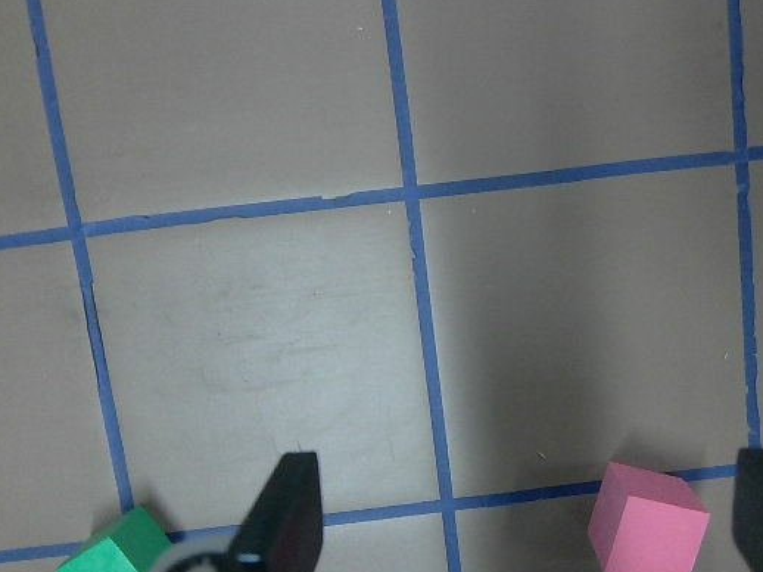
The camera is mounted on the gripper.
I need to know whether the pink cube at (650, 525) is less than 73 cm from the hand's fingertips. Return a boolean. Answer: True
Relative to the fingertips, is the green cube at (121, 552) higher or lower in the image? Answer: Lower
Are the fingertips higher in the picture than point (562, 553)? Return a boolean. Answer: True
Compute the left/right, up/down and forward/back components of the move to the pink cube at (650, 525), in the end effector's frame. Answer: Right by 10.1 cm / down by 18.0 cm / forward by 28.6 cm
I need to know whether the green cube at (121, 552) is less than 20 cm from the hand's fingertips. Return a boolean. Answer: False
